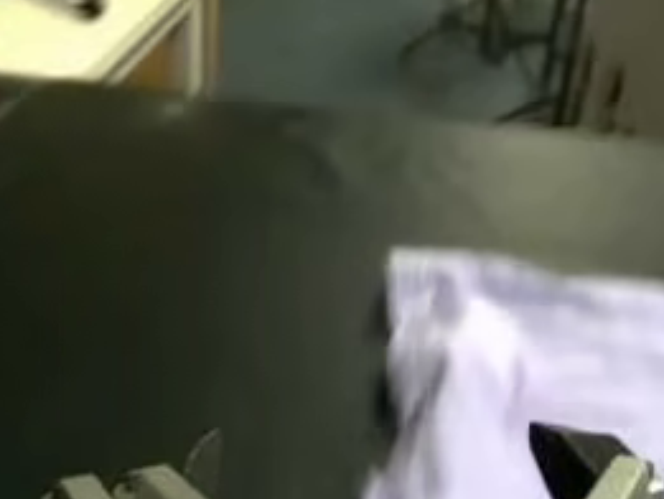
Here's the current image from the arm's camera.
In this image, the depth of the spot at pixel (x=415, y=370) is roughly 39.1 cm.
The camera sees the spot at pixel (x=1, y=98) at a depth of 65.8 cm.
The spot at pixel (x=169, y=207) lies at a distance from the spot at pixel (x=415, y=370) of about 21.4 cm.
